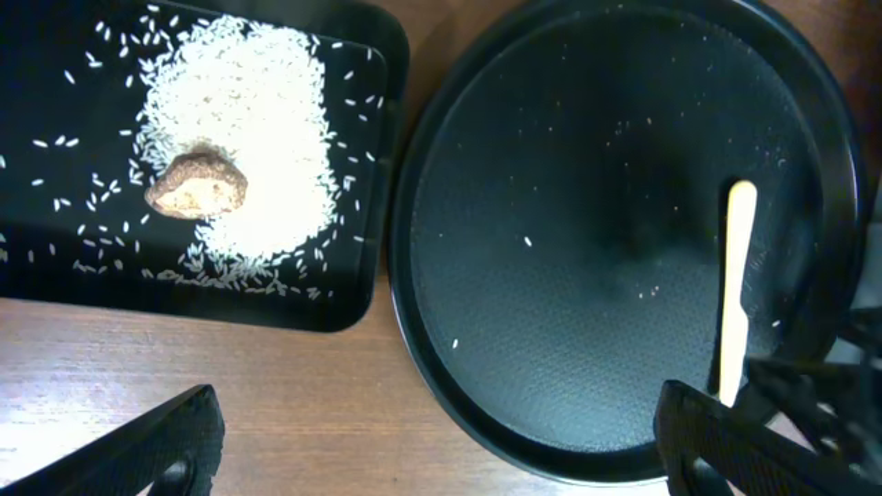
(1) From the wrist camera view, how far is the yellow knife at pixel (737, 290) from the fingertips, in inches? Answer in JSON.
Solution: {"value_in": 13.6}
